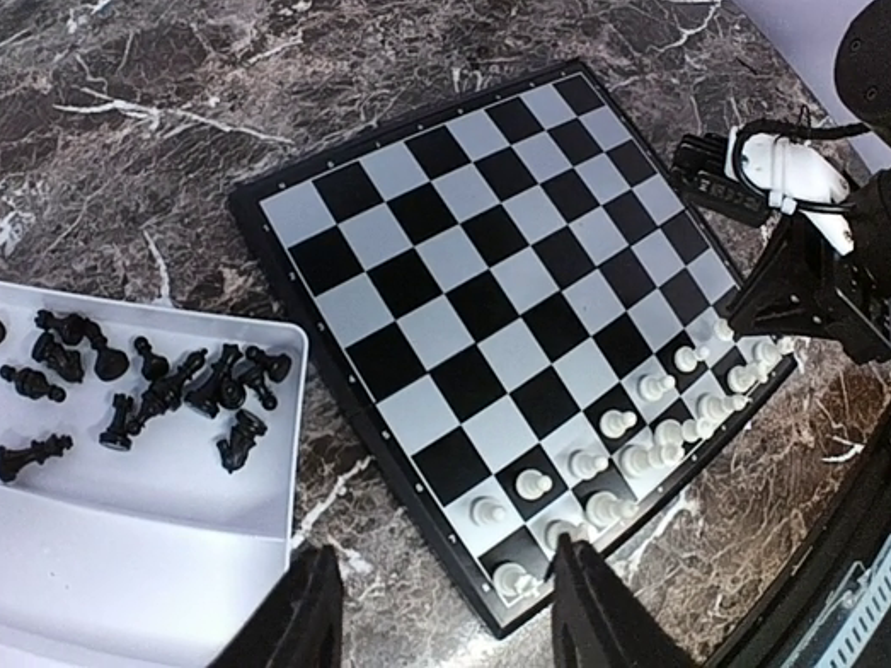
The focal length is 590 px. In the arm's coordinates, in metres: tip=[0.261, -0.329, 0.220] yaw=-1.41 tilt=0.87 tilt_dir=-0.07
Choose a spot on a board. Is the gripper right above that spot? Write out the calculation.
Board: pixel (491, 263)
Where the gripper would land: (341, 530)
Error right in the picture ≈ 0.079 m
Error up in the picture ≈ 0.147 m
Picture right, in the arm's axes = (cos(yaw), sin(yaw)) = (cos(-1.41), sin(-1.41)) = (0.160, -0.987)
Picture up, in the arm's axes = (-sin(yaw), cos(yaw)) = (0.987, 0.160)
Move = error right × picture right + error up × picture up = 0.079 × (0.160, -0.987) + 0.147 × (0.987, 0.160) = (0.158, -0.054) m
New position = tip + move = (0.261, -0.329) + (0.158, -0.054) = (0.419, -0.383) m
Length of the move = √(0.158² + (-0.054)²) = 0.167 m
Lined up (within 0.02 m)? 0.167 ≥ 0.02, so no
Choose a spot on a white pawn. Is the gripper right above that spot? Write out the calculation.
White pawn: pixel (534, 484)
Where the gripper would land: (341, 530)
Error right in the picture ≈ 0.097 m
Error up in the picture ≈ 0.023 m
Picture right, in the arm's axes = (cos(yaw), sin(yaw)) = (cos(-1.41), sin(-1.41)) = (0.160, -0.987)
Picture up, in the arm's axes = (-sin(yaw), cos(yaw)) = (0.987, 0.160)
Move = error right × picture right + error up × picture up = 0.097 × (0.160, -0.987) + 0.023 × (0.987, 0.160) = (0.038, -0.092) m
New position = tip + move = (0.261, -0.329) + (0.038, -0.092) = (0.299, -0.421) m
Length of the move = √(0.038² + (-0.092)²) = 0.100 m
Lined up (within 0.02 m)? 0.100 ≥ 0.02, so no
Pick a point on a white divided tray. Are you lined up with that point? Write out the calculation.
White divided tray: pixel (113, 558)
Where the gripper would land: (341, 530)
Error right in the picture ≈ -0.119 m
Error up in the picture ≈ -0.025 m
Picture right, in the arm's axes = (cos(yaw), sin(yaw)) = (cos(-1.41), sin(-1.41)) = (0.160, -0.987)
Picture up, in the arm's axes = (-sin(yaw), cos(yaw)) = (0.987, 0.160)
Move = error right × picture right + error up × picture up = -0.119 × (0.160, -0.987) + (-0.025) × (0.987, 0.160) = (-0.044, 0.113) m
New position = tip + move = (0.261, -0.329) + (-0.044, 0.113) = (0.217, -0.216) m
Length of the move = √((-0.044)² + 0.113²) = 0.121 m
Lined up (within 0.02 m)? 0.121 ≥ 0.02, so no
